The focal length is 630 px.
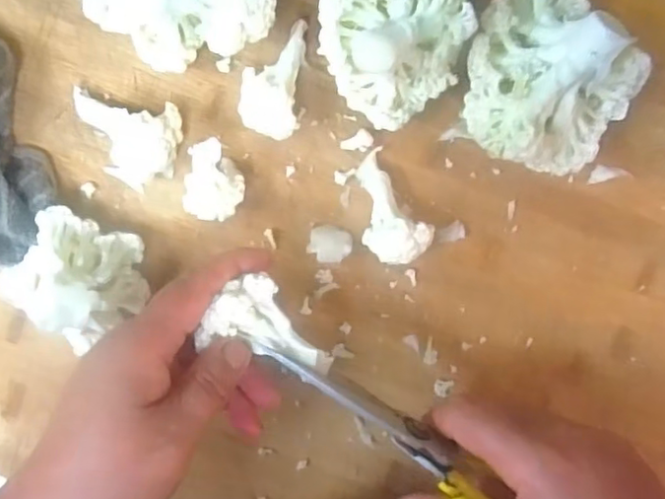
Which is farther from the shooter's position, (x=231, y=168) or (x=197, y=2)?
(x=231, y=168)

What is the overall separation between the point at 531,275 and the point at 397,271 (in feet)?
0.25

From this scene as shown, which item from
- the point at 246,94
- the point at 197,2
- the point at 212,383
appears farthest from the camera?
the point at 246,94

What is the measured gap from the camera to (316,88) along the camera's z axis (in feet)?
1.18

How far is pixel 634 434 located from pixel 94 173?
1.128ft

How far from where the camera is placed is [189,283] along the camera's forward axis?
28.4 centimetres

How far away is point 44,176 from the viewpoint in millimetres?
357

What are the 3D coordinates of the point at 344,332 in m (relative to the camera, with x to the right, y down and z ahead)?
(0.006, 0.048, 0.362)

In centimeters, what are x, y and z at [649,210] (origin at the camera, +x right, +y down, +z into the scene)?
(17.8, -2.1, 36.6)

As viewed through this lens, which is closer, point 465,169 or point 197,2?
point 197,2

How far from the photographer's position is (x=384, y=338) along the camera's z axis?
1.196ft

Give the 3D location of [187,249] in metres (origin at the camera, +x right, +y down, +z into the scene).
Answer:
(-0.083, 0.000, 0.359)

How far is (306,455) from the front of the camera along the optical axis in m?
0.36

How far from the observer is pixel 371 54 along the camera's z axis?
1.005 ft

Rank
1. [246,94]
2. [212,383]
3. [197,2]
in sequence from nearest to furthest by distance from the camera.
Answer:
[212,383], [197,2], [246,94]

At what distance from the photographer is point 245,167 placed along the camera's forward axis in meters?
0.36

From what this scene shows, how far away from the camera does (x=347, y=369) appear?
0.36 m

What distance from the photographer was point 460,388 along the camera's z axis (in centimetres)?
36.4

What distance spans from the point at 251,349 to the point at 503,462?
0.403 ft

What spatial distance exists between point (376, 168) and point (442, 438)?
148 millimetres

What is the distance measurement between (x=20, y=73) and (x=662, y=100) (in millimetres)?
358

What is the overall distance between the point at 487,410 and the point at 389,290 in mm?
98

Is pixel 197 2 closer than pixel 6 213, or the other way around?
pixel 197 2
